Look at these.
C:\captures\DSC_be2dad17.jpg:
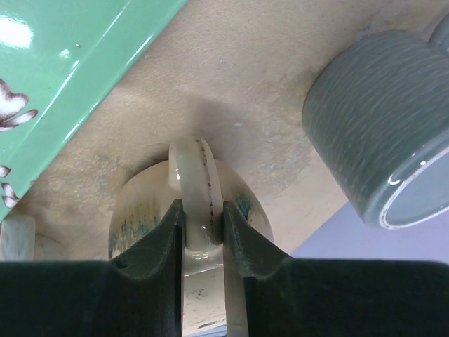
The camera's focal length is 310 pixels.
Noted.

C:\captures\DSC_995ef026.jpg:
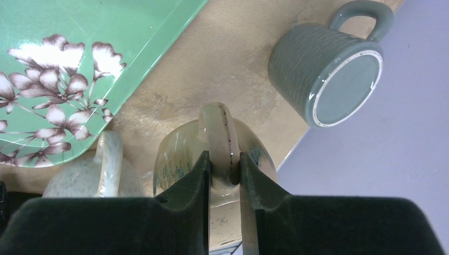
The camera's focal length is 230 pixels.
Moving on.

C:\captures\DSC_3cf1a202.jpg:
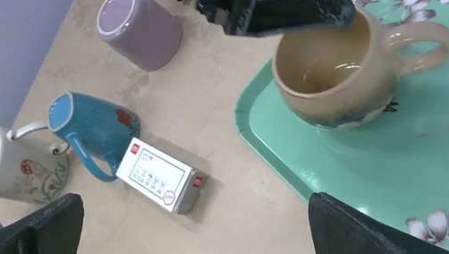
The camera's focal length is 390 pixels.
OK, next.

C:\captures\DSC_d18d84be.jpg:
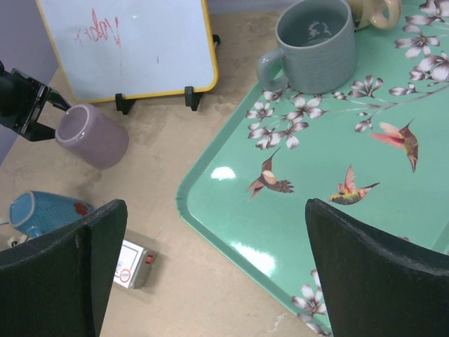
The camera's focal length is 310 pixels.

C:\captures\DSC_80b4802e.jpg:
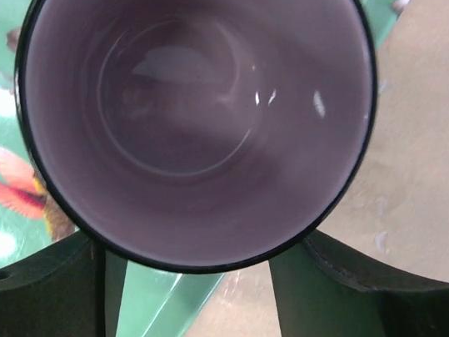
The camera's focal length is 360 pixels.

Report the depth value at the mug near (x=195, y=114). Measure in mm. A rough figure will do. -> Somewhere near 127 mm.
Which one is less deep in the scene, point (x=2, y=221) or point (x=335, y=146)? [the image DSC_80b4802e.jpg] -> Pretty sure it's point (x=335, y=146).
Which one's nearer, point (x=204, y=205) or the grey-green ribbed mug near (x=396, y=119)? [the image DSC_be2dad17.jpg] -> I'd say point (x=204, y=205).
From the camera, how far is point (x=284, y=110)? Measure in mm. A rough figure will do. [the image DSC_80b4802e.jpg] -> It's roughly 113 mm from the lens.
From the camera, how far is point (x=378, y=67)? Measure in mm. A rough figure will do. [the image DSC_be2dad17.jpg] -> Its depth is about 170 mm.
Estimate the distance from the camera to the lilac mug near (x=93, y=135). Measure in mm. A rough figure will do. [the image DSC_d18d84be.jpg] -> 474 mm from the camera.
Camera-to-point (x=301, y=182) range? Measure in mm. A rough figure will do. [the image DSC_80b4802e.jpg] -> It's roughly 99 mm from the lens.
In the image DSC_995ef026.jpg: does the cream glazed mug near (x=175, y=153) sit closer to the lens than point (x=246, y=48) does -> yes
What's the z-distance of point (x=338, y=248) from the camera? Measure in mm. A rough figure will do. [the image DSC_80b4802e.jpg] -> Depth: 95 mm.
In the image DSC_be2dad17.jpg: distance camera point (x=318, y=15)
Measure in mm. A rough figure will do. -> The camera is 167 mm from point (x=318, y=15).
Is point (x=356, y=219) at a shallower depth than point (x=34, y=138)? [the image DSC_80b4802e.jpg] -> no
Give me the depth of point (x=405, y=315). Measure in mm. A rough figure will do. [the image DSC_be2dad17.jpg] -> Roughly 32 mm from the viewpoint.
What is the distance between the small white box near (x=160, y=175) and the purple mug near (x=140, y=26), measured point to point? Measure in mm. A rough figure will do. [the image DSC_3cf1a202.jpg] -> About 194 mm, straight-line.
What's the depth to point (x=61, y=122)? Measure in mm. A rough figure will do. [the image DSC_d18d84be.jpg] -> About 491 mm from the camera.
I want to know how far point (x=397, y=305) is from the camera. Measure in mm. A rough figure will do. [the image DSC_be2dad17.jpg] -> Around 32 mm.
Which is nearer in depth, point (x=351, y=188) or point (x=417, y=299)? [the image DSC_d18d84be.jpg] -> Point (x=417, y=299) is closer.
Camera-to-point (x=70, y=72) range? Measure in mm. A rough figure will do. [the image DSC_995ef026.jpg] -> The depth is 189 mm.
